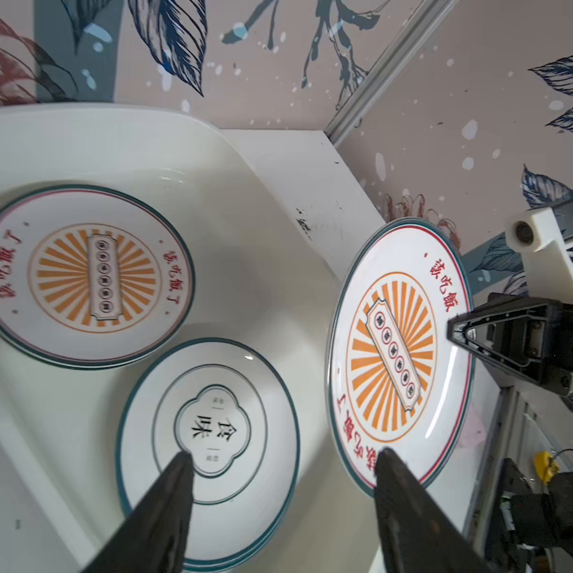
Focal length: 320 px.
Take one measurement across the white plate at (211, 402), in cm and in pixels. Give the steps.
Physical size ≈ 18.2 cm
Opposite edges: (137, 384), (283, 515)
Apparent size = √((283 - 137)² + (515 - 384)²) = 196 px
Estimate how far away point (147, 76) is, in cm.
43.1
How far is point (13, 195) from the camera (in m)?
0.30
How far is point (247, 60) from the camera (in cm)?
51.6
